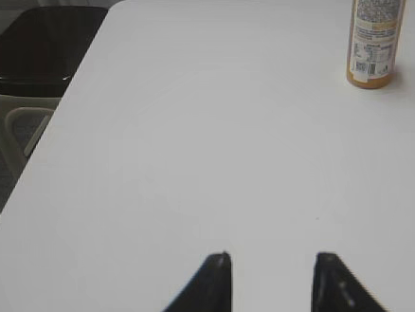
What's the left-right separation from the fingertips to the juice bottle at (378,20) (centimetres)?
right by 9.7 cm
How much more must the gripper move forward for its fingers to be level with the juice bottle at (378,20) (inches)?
12.7 in
